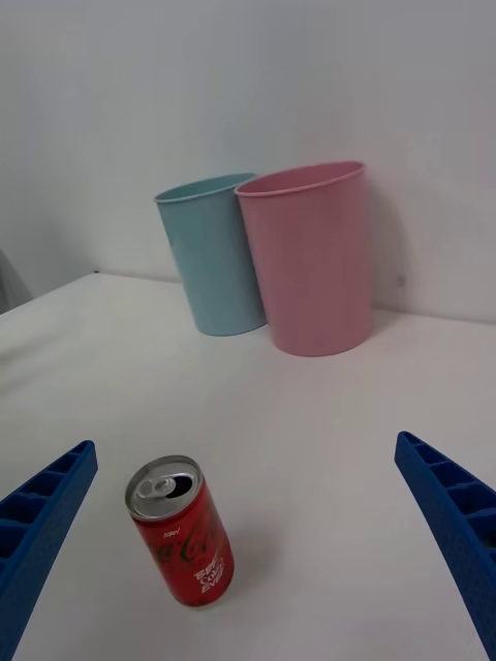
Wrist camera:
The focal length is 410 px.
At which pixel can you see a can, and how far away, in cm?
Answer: (183, 535), 25.2 centimeters
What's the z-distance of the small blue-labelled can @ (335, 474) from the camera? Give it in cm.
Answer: Not visible.
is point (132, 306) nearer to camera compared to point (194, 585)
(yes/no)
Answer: No.
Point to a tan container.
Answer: Tan container not visible.
